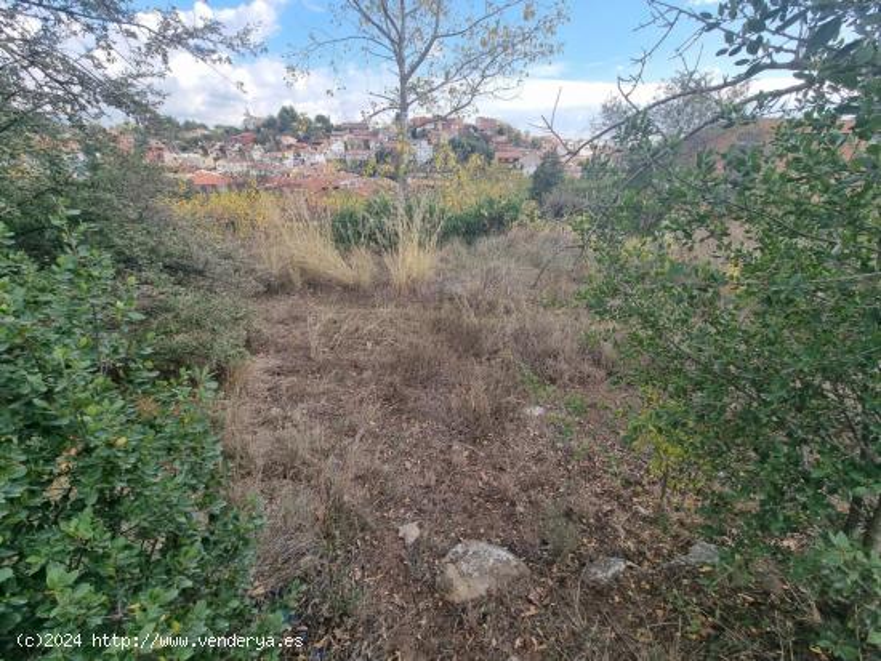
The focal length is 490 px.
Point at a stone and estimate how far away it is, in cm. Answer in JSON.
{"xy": [478, 572], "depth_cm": 181.7}
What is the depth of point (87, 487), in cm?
112.0
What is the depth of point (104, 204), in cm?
265.0
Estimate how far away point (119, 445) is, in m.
1.143
